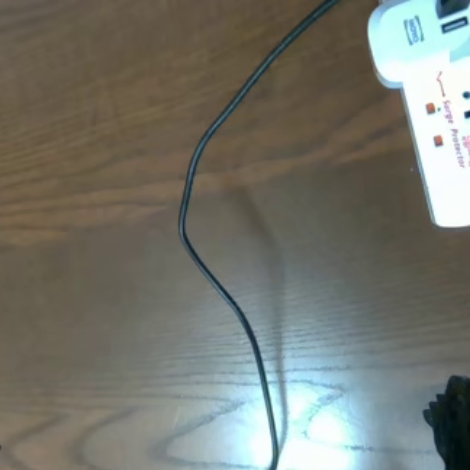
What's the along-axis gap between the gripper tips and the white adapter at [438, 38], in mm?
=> 235 mm
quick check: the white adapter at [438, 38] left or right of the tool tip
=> right
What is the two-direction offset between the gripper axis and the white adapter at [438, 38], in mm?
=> right: 149 mm, up: 75 mm
